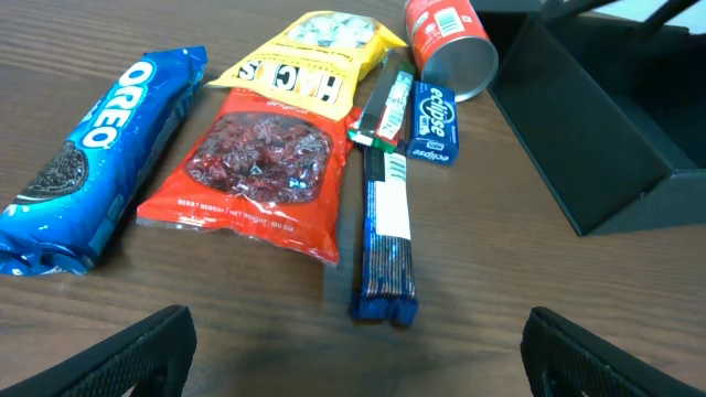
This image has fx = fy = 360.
Tell me the sideways offset of the blue Oreo packet near (60, 218) relative to the end effector.
My estimate is 140mm left.
If you want to line up with the yellow packet near (305, 70), is it a left or a right move?
Left for the yellow packet near (305, 70).
how much to nudge the hand left or right for the blue Eclipse gum pack near (432, 147)
Estimate: 61mm right.
Along the approach vector, what's the offset from the TCP to the blue Eclipse gum pack near (432, 147)?
About 197mm.
please estimate depth for the blue Oreo packet near (60, 218)
Depth: 168mm.
